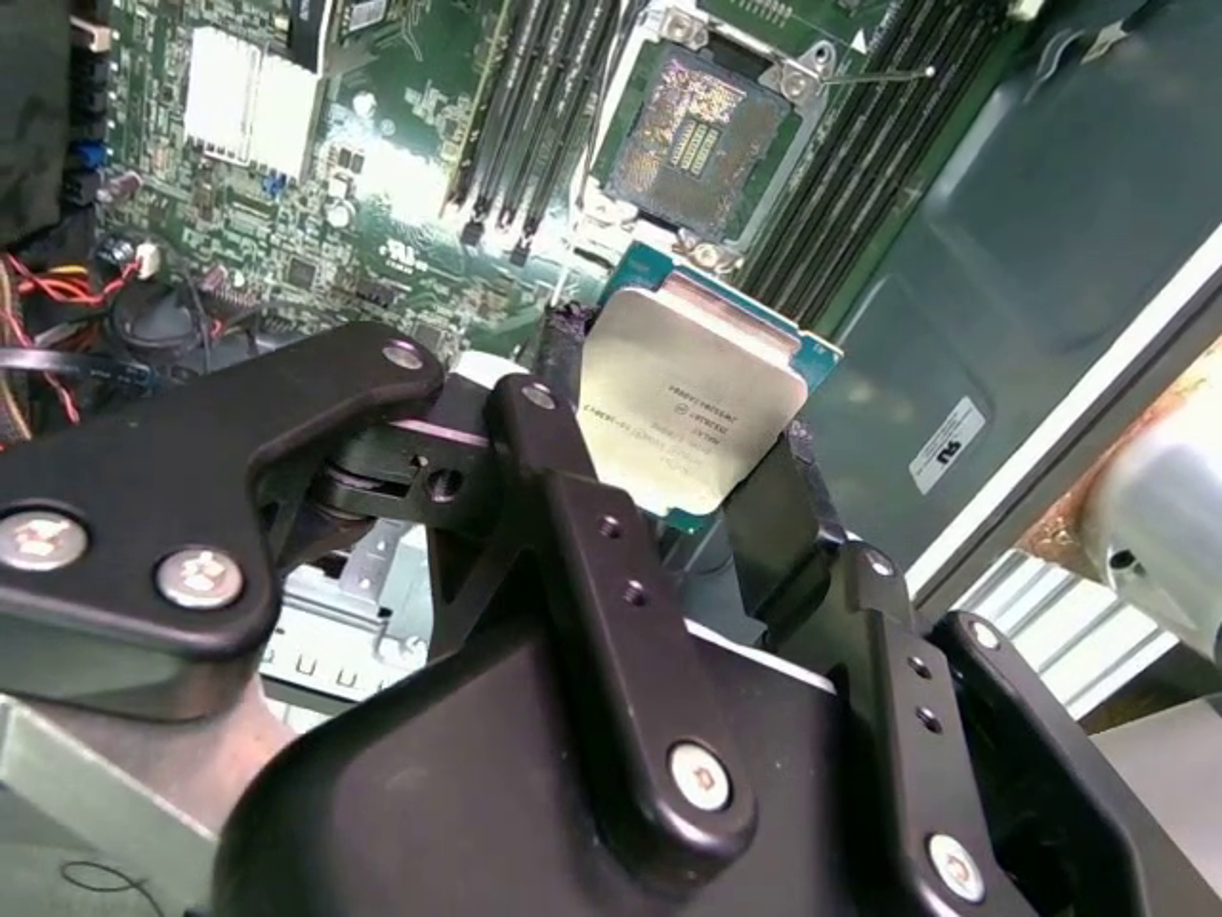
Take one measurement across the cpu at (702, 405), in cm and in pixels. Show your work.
Physical size ≈ 4.2 cm
Opposite edges: (587, 338), (770, 445)
Apparent size = √((770 - 587)² + (445 - 338)²) = 212 px
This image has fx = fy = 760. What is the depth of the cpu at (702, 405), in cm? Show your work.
Depth = focal length · physical size / apparent size = 760 · 4.2 / 212 = 15.1 cm
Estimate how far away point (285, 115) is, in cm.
27.9
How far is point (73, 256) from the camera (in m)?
0.303
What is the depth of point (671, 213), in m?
0.301
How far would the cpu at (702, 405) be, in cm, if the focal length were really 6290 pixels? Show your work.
Depth = focal length · physical size / apparent size = 6290 · 4.2 / 212 = 124.6 cm
